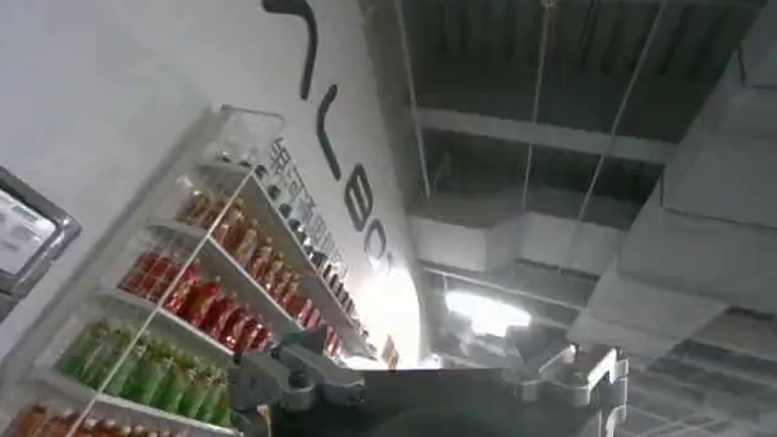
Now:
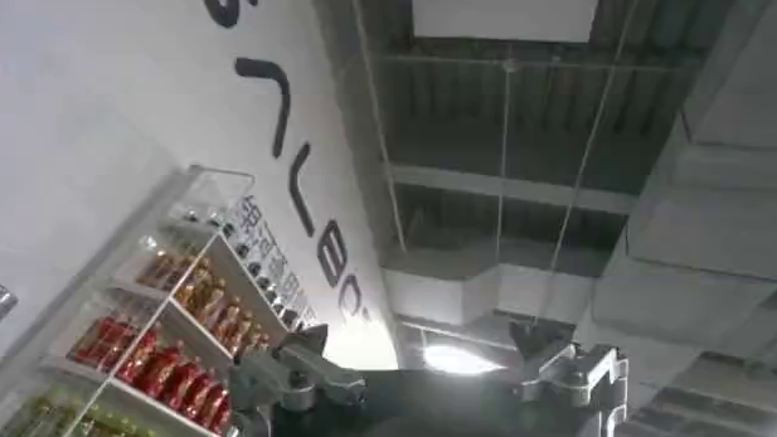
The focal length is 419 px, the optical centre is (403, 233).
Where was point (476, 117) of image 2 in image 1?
[510, 58]
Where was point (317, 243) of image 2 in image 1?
[344, 187]
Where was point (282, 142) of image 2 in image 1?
[310, 83]
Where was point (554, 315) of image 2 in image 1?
[579, 265]
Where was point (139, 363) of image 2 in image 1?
[182, 295]
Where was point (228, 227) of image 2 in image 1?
[260, 168]
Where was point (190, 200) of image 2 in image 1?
[223, 141]
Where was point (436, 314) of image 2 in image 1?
[459, 261]
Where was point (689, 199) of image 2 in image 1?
[734, 148]
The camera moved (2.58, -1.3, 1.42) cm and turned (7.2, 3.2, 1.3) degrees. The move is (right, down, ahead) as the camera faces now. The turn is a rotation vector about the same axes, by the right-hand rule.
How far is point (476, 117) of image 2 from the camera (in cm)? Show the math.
Match in image 1: (510, 58)
Lens distortion: small
With the camera's turn undone = (510, 58) rotated by (-7.2, -3.2, -1.3) degrees = (478, 117)
Disparity in x = 478 - 476 = 2 px, too small to triangulate
Depth by eye ~ 439.7 cm
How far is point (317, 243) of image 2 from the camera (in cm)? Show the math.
Match in image 1: (344, 187)
Lens distortion: small
With the camera's turn undone = (344, 187) rotated by (-7.2, -3.2, -1.3) degrees = (320, 241)
Disparity in x = 320 - 317 = 3 px, too small to triangulate
Depth by eye ~ 371.7 cm
